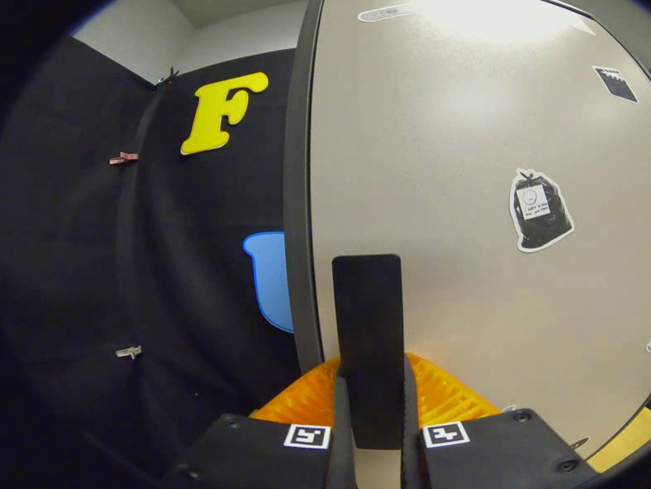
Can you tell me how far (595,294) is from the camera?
5.00 inches

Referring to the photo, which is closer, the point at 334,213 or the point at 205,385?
the point at 334,213

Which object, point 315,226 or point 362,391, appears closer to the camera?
point 362,391

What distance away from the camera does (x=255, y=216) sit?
615 millimetres

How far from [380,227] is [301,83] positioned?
136 mm

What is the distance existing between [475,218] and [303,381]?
0.148 meters

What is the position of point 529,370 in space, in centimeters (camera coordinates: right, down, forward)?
(15.2, 11.6, 13.7)

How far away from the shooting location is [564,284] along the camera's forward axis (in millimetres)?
134

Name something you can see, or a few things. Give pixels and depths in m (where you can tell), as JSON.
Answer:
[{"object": "dark square", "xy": [615, 83]}, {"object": "cabinet door", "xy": [503, 179], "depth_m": 0.142}]

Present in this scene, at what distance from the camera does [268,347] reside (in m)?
0.634

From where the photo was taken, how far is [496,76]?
0.140 metres

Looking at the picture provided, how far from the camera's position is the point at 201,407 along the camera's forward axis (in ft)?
1.969

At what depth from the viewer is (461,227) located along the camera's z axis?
0.148 meters

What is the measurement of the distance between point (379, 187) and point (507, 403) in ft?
0.722

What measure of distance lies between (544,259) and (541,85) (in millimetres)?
179

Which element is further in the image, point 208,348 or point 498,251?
point 208,348

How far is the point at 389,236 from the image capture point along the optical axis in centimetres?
15.5

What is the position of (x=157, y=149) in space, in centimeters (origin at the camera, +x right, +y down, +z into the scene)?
(-51.6, -30.3, 62.3)
